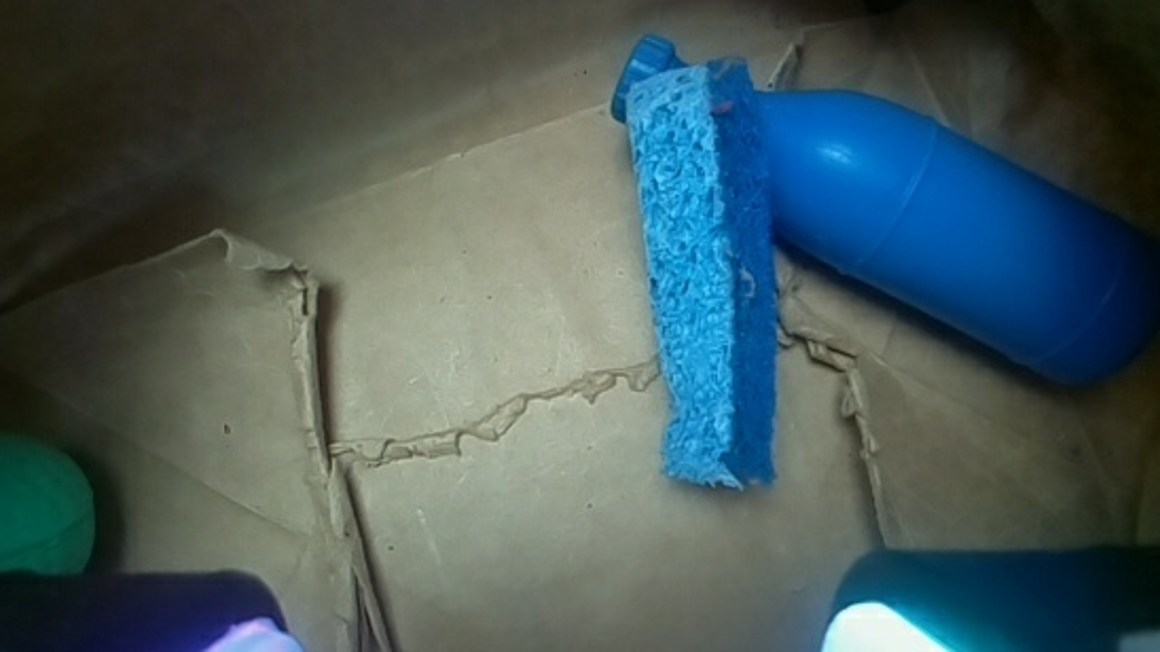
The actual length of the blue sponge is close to 7 centimetres.
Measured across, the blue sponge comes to 2 centimetres.
